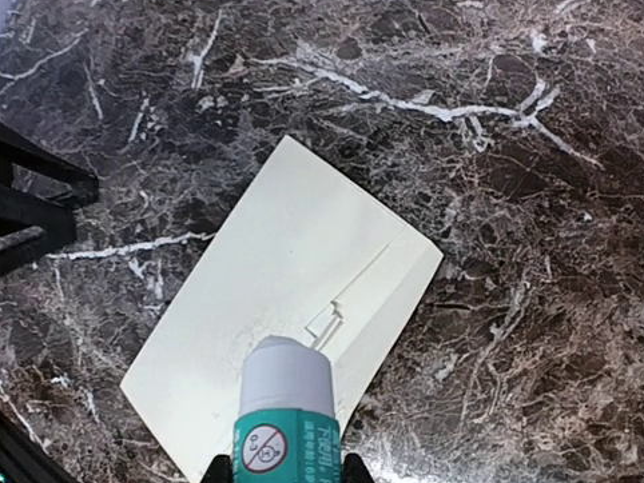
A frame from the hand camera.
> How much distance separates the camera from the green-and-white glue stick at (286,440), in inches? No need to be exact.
~3 in
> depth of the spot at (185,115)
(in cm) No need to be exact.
~32 cm
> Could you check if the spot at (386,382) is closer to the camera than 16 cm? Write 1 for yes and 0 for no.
0
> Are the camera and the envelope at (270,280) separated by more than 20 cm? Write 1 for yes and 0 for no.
1
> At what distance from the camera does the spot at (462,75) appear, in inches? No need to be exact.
~9 in
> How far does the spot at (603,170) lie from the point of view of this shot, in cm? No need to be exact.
~20 cm
